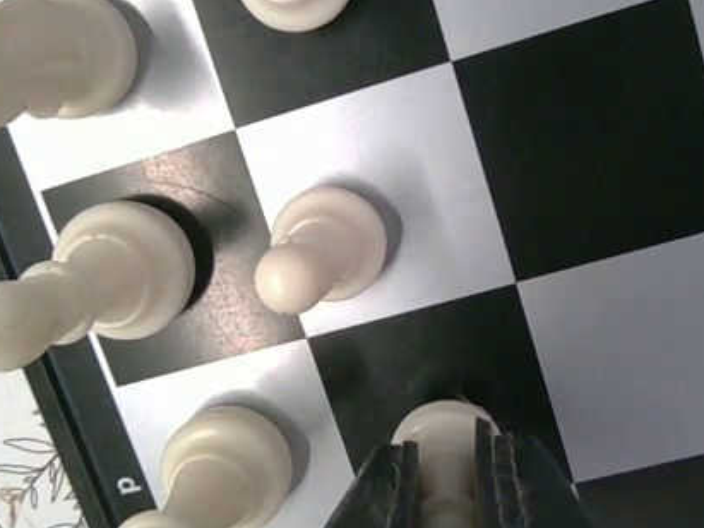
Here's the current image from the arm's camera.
Along the camera's viewing axis, point (x=489, y=239) is one hundred one millimetres out.
The distance of point (x=489, y=239) from point (x=636, y=126) is about twenty-five millimetres.
The estimated depth of point (x=322, y=0) from the camera is ninety-two millimetres.
The estimated depth of point (x=321, y=167) from the camera is one hundred four millimetres.
Of point (x=348, y=420) and point (x=0, y=489), the more remote from the camera is point (x=0, y=489).
In camera coordinates, point (x=636, y=126) has a depth of ninety-three millimetres.
Point (x=348, y=420) lies at a distance from point (x=322, y=0) of about sixty millimetres.
From point (x=0, y=489) to point (x=653, y=494) it is one hundred nineteen millimetres.
